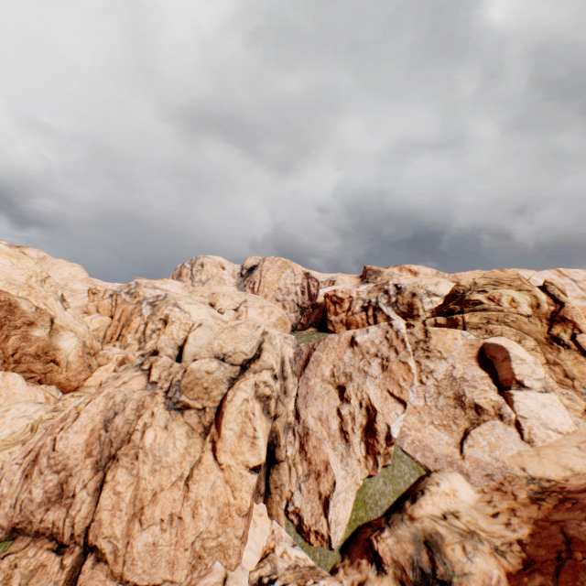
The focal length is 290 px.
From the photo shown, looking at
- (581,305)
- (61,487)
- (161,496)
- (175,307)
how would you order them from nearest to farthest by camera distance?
1. (161,496)
2. (61,487)
3. (581,305)
4. (175,307)

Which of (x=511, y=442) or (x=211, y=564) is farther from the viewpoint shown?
(x=511, y=442)

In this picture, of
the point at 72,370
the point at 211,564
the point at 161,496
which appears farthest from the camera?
the point at 72,370

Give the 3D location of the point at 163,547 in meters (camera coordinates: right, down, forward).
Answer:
(-4.11, 8.07, 9.30)

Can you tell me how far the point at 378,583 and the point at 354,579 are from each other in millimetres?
671

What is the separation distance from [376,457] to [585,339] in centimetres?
1265

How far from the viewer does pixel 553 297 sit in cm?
1585

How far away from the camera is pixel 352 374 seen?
12914 millimetres

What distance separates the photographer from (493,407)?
39.5 ft

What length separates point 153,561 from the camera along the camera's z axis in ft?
30.1

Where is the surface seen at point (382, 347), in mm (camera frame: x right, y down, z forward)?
(4018, 2452, 13188)

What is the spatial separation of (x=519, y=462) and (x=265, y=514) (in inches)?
369

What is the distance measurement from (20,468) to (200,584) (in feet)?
30.7

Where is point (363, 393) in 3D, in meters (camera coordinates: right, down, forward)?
(2.91, 4.11, 12.02)

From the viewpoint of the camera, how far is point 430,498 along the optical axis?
9.61 metres

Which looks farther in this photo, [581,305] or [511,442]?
[581,305]

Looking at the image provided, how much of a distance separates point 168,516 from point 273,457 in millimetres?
3980

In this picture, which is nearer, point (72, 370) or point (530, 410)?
point (530, 410)

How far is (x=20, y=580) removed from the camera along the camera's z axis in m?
9.41

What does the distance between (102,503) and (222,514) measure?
15.2 ft

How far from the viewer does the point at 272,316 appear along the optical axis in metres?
72.2

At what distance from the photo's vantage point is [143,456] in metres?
11.0

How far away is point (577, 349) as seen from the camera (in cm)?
1478
